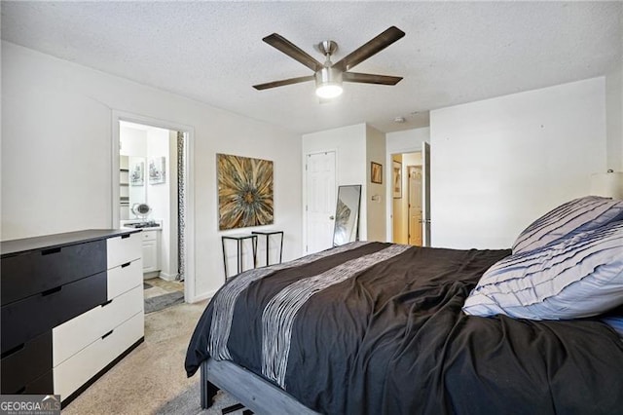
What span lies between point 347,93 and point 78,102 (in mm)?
2624

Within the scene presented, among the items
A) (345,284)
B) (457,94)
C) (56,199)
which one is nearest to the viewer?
(345,284)

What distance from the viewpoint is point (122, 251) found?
7.22 ft

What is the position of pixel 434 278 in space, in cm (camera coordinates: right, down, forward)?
(69, 40, 156)

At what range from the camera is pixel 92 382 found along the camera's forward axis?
6.11 ft

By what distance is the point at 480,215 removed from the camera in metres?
3.48

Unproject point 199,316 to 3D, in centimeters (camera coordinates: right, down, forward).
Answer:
(-121, 116, 298)

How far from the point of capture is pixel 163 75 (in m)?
2.69

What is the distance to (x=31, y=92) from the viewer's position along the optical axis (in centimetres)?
220

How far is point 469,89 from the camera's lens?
3.08 metres

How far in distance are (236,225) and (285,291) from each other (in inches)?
108

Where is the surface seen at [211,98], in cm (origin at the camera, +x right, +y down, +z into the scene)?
(-119, -130, 332)

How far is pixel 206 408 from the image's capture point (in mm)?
1623

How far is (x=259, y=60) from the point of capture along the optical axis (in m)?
2.41

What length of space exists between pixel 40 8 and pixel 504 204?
4.49 m

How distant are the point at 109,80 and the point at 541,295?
3552 mm

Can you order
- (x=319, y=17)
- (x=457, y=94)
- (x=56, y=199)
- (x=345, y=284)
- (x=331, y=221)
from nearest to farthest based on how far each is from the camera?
(x=345, y=284)
(x=319, y=17)
(x=56, y=199)
(x=457, y=94)
(x=331, y=221)

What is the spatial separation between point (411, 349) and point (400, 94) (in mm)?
2994

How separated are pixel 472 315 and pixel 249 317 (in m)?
0.98

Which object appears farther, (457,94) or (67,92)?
(457,94)

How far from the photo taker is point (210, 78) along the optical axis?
2754mm

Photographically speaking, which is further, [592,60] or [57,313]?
[592,60]
